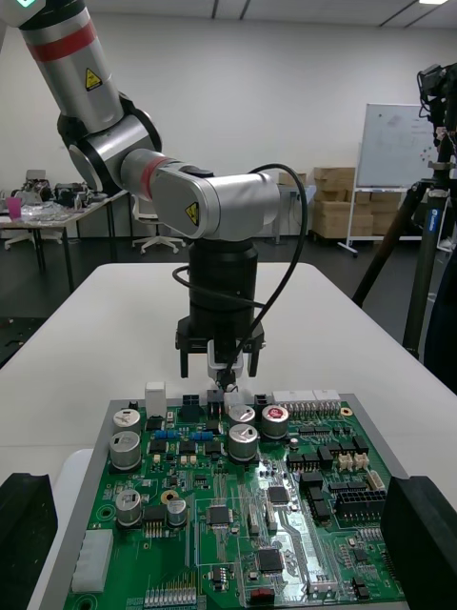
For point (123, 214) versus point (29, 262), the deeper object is point (123, 214).
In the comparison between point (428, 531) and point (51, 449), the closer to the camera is point (428, 531).
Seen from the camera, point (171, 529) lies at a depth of 0.6 feet.
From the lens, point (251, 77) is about 16.4 feet away.
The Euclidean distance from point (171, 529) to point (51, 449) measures 1.0 feet.
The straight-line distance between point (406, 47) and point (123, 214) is 14.6 feet.
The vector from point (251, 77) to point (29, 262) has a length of 12.3 feet.
